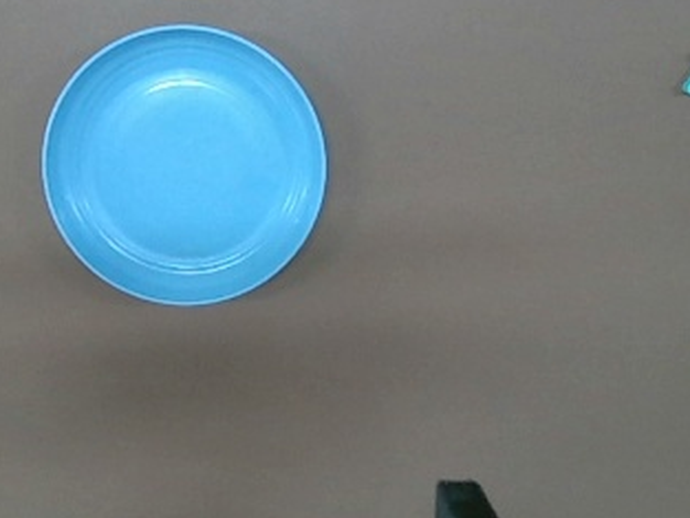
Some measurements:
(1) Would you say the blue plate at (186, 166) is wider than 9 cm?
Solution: Yep
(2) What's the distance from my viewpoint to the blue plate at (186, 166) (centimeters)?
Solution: 61 cm
